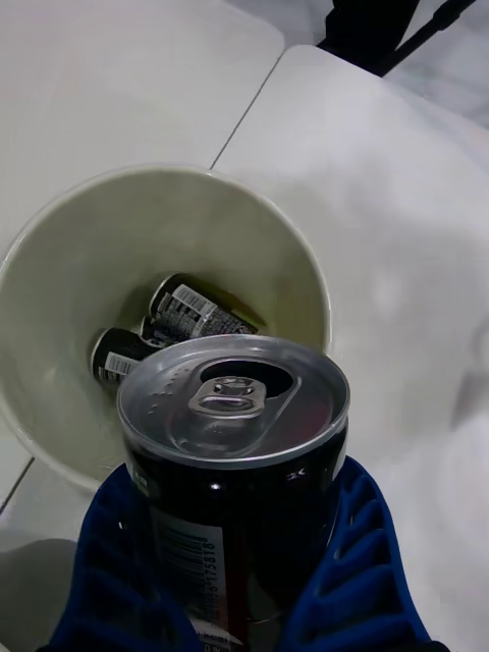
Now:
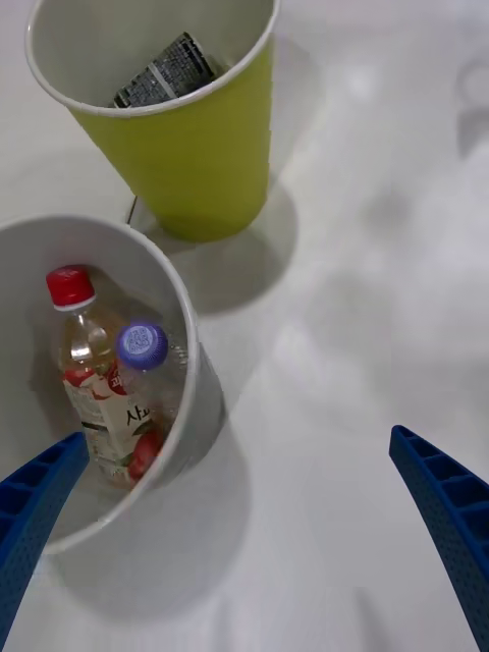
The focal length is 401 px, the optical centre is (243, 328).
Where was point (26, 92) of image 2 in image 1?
[13, 148]
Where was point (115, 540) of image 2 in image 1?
out of view
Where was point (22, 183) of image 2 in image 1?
out of view
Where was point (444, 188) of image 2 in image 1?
[423, 464]
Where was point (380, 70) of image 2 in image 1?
[408, 295]
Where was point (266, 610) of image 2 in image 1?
out of view
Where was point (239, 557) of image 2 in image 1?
out of view
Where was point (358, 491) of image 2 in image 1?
out of view
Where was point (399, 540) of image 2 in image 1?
out of view
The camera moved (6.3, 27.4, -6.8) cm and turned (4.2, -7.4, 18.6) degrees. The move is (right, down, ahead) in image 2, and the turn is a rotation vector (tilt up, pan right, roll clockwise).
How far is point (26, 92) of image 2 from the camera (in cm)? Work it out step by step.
In image 1: (13, 148)
Lens distortion: small
Without the rotation = (13, 148) rotated by (-4.2, 7.4, -18.6) degrees = (45, 259)
Disparity in y = 259 − 92 = 167 px
Pixels from centre = 259 − 328 = -69 px
Depth = (focal length × move down − pixels from centre × move ahead) ÷ disparity = (401 × 27.4 − (-69) × (-6.8)) ÷ 167 = (10987.4 − 469.2) ÷ 167 = 10518.2 ÷ 167 = 63.0 cm
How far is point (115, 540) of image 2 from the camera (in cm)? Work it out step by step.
In image 1: out of view, so can't triangulate
Depth ≈ 41.0 cm
